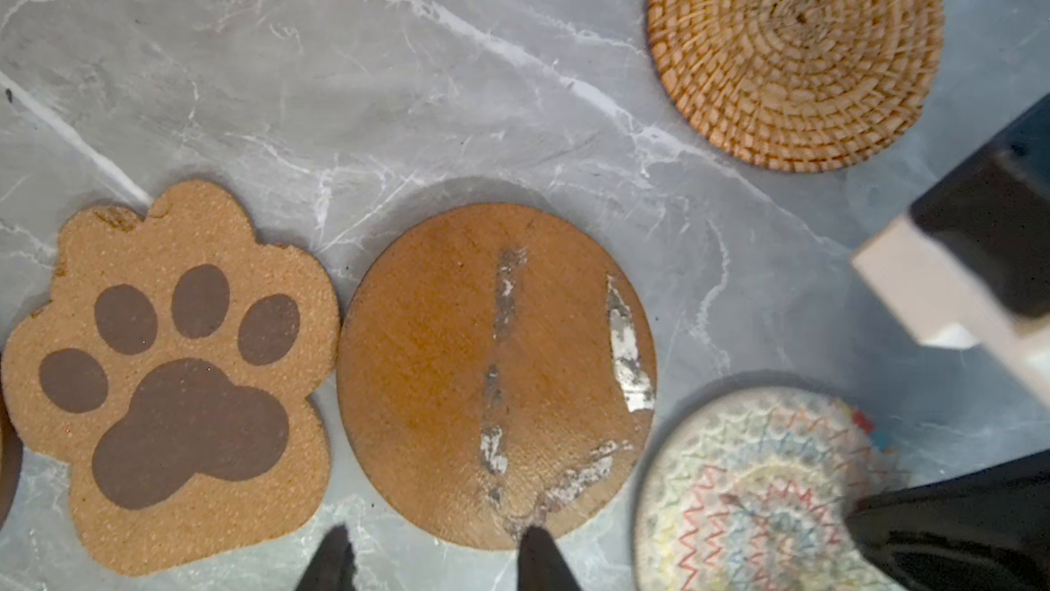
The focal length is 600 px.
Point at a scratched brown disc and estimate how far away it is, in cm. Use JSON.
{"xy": [464, 364], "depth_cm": 20.6}
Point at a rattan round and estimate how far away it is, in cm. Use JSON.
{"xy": [795, 19], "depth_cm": 22.3}
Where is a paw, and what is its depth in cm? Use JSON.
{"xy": [175, 381], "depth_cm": 20.9}
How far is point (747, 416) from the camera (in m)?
0.210
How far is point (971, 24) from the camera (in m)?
0.226
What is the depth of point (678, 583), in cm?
20.6
